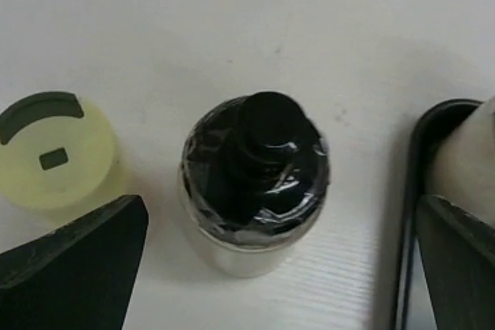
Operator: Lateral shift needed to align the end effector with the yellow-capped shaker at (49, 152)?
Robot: 8.6 centimeters left, approximately.
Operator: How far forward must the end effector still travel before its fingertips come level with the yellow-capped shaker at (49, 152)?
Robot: 3.9 centimeters in the pointing direction.
